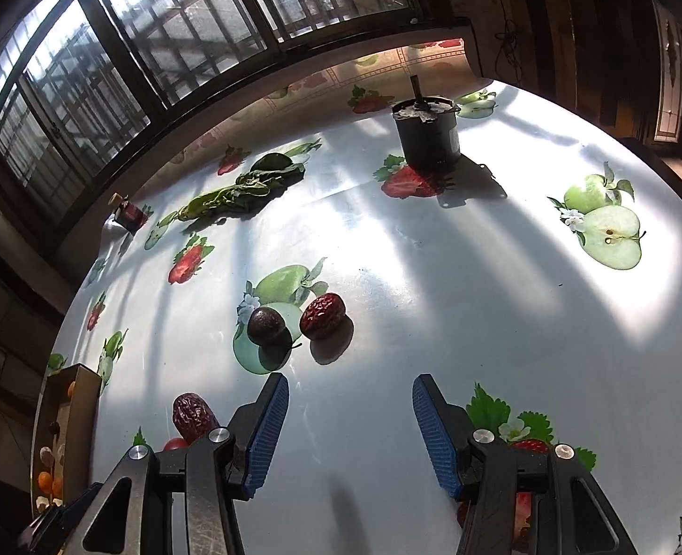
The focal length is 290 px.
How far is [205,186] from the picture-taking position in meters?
0.464

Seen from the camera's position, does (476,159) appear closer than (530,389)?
No

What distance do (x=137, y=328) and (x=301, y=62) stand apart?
1.061 meters

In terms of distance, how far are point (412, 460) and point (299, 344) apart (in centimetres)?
10.2

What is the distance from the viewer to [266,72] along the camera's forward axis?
884 mm

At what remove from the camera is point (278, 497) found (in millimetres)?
122

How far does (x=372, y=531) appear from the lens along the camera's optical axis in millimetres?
98

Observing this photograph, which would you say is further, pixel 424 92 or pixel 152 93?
pixel 152 93

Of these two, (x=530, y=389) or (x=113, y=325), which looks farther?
(x=113, y=325)

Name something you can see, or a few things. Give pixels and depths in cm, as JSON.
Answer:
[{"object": "plum", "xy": [266, 325], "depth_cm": 18.0}, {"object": "large date", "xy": [191, 416], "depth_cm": 14.9}, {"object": "black pot", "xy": [426, 133], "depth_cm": 22.4}]

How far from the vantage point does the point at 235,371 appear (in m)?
0.187

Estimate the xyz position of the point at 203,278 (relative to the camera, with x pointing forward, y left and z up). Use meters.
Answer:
(0.273, 0.142, 0.002)

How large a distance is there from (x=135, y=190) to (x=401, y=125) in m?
1.452

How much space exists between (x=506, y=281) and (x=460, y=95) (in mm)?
350

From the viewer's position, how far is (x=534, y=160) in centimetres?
21.3

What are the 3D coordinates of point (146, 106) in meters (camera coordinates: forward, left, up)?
(0.962, 0.929, 0.846)

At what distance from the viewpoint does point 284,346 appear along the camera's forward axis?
0.186 metres

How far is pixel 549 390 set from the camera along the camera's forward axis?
109 mm
